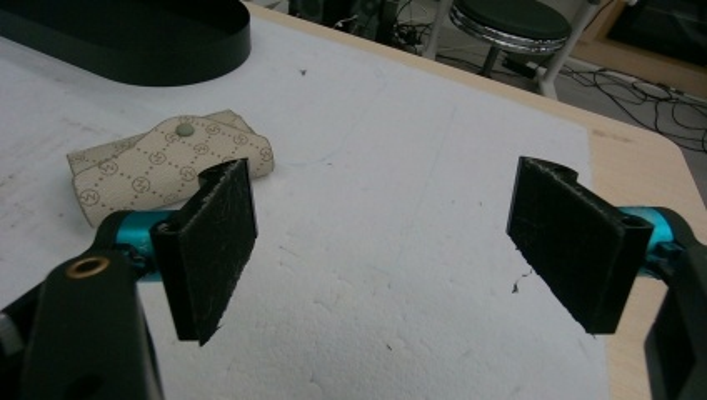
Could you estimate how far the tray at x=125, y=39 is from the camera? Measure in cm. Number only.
34.4
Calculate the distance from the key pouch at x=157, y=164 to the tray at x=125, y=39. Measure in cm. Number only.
22.4
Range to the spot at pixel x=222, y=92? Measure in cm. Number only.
31.0
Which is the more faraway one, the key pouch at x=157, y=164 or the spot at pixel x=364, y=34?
spot at pixel x=364, y=34
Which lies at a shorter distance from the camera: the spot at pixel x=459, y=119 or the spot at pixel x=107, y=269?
spot at pixel x=107, y=269
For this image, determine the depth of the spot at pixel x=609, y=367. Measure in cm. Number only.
19.0
